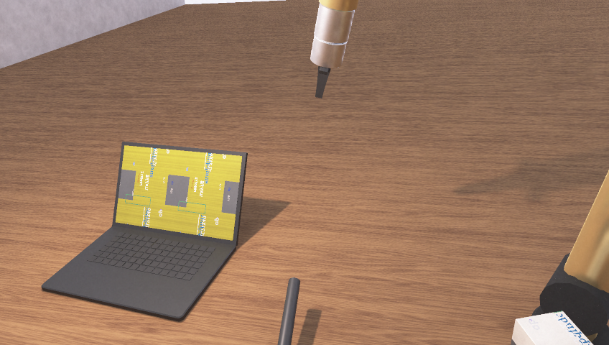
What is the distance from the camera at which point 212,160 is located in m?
1.069

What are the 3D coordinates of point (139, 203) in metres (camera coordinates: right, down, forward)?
(-0.401, 0.076, 1.125)

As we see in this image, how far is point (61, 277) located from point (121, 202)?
23.0cm

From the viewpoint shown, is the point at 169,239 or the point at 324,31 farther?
the point at 169,239

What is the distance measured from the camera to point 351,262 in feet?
3.201

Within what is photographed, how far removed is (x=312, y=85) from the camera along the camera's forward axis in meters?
2.109

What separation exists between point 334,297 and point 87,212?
73.9cm

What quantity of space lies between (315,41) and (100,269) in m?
0.659

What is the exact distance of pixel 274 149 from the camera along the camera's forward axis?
150.9 cm

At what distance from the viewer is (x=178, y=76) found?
2404 millimetres

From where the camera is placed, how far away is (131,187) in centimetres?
113.5

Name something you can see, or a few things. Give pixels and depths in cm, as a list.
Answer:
- laptop (161, 231): 110.1 cm

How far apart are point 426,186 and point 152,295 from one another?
73.2 cm

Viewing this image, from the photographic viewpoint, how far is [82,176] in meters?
1.433

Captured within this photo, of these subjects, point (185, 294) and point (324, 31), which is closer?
point (324, 31)

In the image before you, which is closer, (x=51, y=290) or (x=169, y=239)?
(x=51, y=290)

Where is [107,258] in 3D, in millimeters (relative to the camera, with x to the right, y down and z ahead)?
(-438, 191, 1029)

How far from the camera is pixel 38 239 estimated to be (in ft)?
3.728
